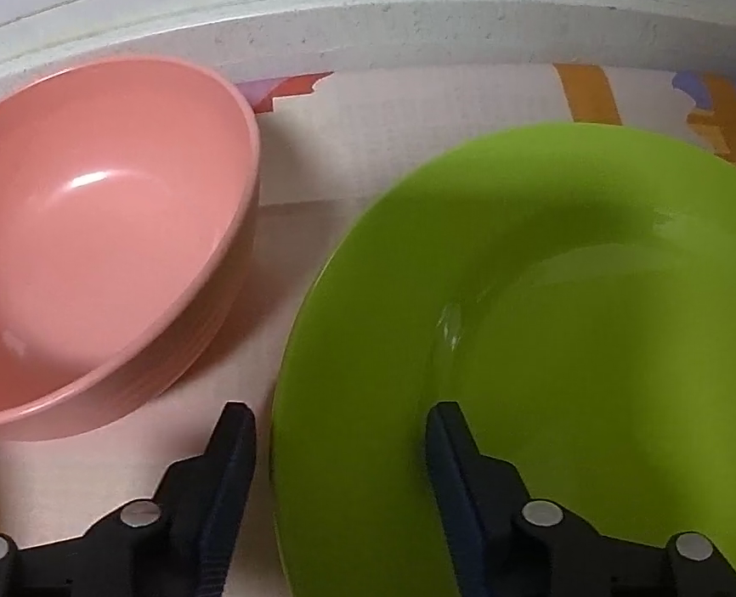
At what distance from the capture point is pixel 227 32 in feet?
0.592

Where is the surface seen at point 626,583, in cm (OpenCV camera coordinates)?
(4.1, 4.4, 6.6)

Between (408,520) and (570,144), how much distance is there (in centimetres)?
12.6

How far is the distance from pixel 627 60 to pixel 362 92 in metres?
0.128

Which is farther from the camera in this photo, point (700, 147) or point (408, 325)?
point (700, 147)

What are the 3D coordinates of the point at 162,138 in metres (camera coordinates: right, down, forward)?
(-0.063, -0.049, 0.147)

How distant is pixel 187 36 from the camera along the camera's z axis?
179mm

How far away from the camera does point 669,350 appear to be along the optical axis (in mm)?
139

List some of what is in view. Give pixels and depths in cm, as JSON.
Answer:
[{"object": "pink bowl", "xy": [58, 250], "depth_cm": 14.9}, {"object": "large green plate", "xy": [593, 352], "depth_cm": 13.9}]

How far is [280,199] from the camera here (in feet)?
0.558

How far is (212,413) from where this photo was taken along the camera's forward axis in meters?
0.134

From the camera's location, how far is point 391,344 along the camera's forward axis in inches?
5.08

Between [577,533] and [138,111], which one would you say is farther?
[138,111]

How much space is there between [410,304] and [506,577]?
0.077 metres

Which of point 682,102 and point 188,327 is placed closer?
point 188,327

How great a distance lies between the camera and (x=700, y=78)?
0.207 metres

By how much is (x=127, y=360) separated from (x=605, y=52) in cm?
22.7

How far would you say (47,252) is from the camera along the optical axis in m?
0.149
